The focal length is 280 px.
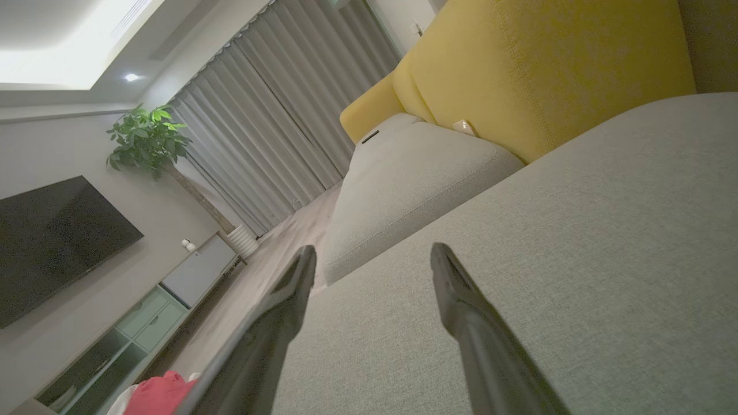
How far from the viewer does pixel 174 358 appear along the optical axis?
2084 mm

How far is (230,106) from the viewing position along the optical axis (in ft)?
11.801

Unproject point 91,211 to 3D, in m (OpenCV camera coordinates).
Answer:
(-2.338, -0.164, 2.310)

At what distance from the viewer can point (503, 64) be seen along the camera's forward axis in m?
0.517

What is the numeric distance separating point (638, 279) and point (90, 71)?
405.5cm

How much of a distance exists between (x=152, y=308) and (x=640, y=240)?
2.684m

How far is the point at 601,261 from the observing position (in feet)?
0.729

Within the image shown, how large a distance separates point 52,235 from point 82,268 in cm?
31.2

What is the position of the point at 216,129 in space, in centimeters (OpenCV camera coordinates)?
(-201.7, -133.2, 371.5)

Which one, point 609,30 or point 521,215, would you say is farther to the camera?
point 609,30

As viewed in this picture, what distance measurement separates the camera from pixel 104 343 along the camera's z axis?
177.3 centimetres

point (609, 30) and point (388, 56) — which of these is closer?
point (609, 30)

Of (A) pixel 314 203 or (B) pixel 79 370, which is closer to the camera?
(B) pixel 79 370

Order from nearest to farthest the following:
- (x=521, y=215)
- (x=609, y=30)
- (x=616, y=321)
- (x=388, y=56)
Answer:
(x=616, y=321), (x=521, y=215), (x=609, y=30), (x=388, y=56)

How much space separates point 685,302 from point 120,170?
3909 mm

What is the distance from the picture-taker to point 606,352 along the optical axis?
174mm

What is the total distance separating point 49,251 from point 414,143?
260.8cm

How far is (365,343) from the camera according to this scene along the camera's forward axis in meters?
0.309

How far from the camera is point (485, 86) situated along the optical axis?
61.9cm

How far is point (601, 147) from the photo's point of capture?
35.0cm

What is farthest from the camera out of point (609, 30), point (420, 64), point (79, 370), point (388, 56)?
point (388, 56)

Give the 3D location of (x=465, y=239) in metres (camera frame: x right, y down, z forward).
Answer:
(0.121, 0.011, 0.356)
